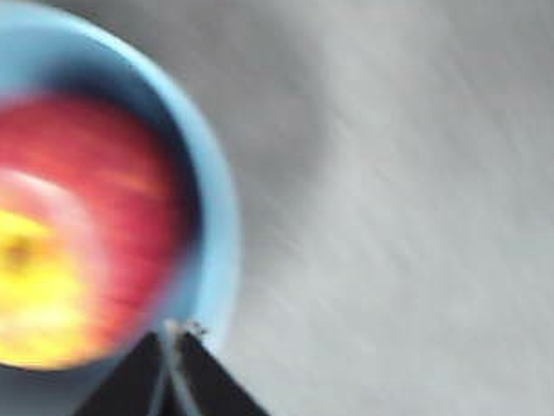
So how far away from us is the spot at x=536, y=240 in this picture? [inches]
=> 9.7
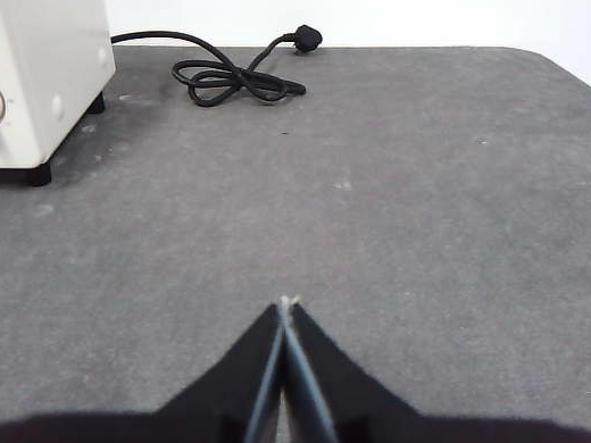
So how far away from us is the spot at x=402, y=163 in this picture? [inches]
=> 17.8
